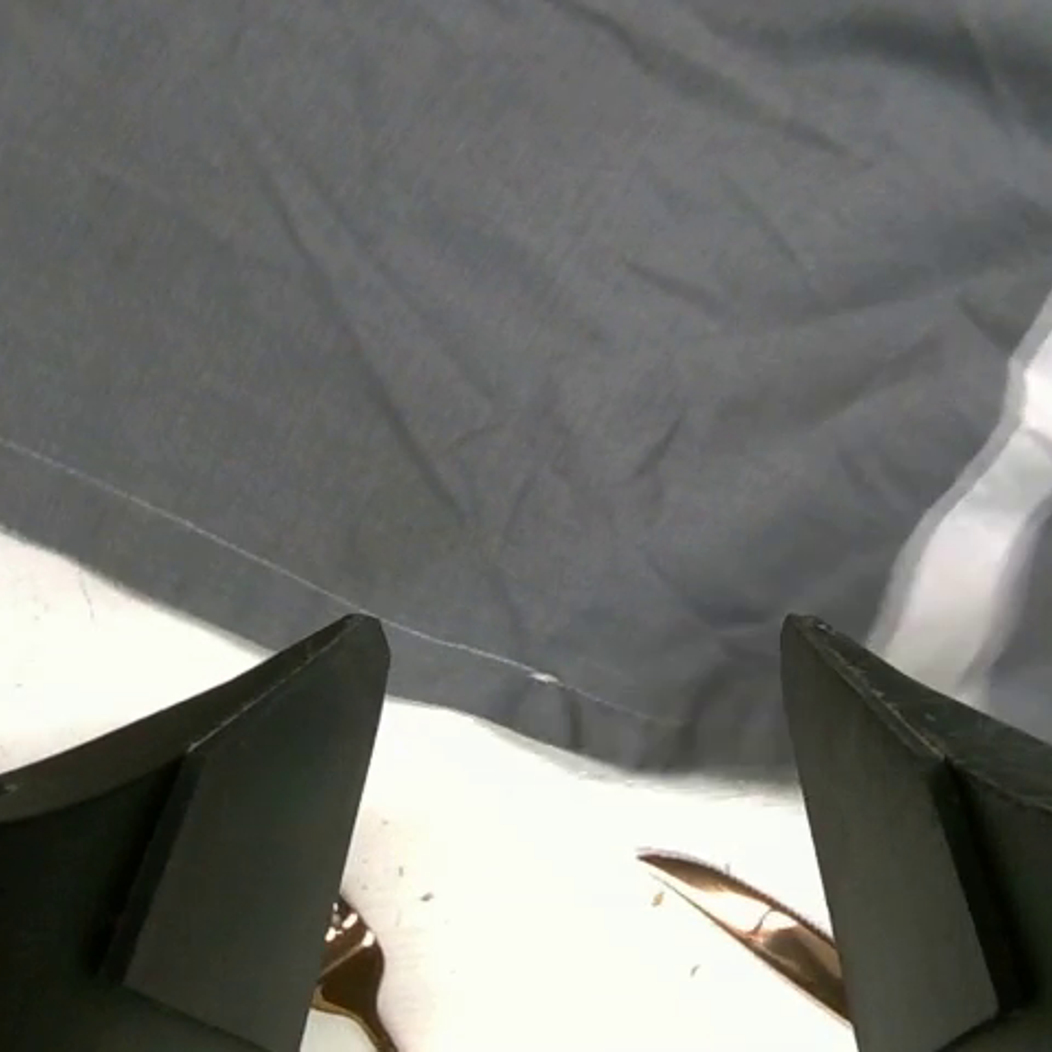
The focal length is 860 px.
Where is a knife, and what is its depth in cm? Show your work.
Pixel: (792, 943)
Endpoints: (741, 941), (773, 899)
Span in pixels = √((773 − 741)² + (941 − 899)²) = 53 px
Real span ≈ 1.7 cm
Depth = focal length × real span / span in pixels = 860 × 1.7 / 53 = 27.6 cm
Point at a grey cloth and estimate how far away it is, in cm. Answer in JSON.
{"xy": [573, 338], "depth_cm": 25.7}
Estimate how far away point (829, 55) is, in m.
0.283
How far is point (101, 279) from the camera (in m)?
0.222
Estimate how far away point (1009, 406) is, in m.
0.302
